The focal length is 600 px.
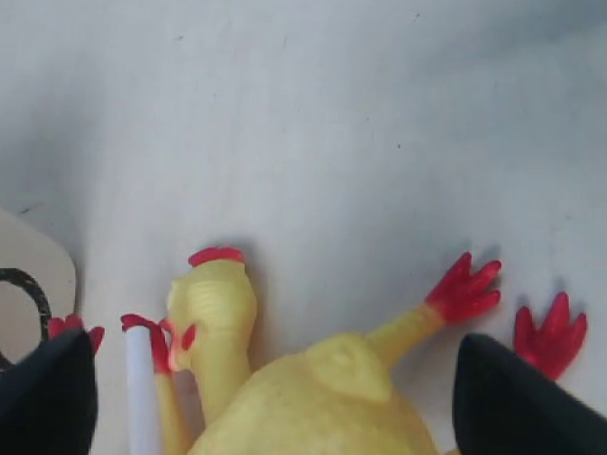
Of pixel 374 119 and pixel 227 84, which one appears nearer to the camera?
pixel 374 119

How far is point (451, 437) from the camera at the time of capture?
0.272 meters

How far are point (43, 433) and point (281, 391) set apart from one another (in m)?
0.092

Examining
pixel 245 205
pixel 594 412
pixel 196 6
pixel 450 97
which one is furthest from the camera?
pixel 196 6

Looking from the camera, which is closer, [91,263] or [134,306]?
[134,306]

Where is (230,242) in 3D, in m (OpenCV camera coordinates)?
(-0.045, 0.009, 0.370)

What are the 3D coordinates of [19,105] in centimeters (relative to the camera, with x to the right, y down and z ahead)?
(-26.3, -11.3, 54.9)

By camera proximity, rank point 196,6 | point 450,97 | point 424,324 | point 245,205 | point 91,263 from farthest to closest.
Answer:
point 196,6 → point 91,263 → point 245,205 → point 450,97 → point 424,324

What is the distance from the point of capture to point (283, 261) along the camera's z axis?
348 mm

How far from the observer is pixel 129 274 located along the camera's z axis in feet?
1.298

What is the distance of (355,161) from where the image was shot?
355 millimetres

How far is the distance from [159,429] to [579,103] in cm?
25.2

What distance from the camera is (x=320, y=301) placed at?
326mm

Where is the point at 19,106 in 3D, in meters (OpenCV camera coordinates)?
(-0.263, -0.112, 0.548)

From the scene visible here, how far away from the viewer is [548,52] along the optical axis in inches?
12.97

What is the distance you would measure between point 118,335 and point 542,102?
27.9cm

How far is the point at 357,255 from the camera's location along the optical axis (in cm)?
32.9

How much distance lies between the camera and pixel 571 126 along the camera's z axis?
1.008 feet

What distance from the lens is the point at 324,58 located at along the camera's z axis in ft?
1.313

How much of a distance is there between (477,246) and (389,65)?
0.134m

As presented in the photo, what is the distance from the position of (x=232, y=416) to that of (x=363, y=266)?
0.500 ft

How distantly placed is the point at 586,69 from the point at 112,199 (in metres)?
0.311

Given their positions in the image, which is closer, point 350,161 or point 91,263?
point 350,161
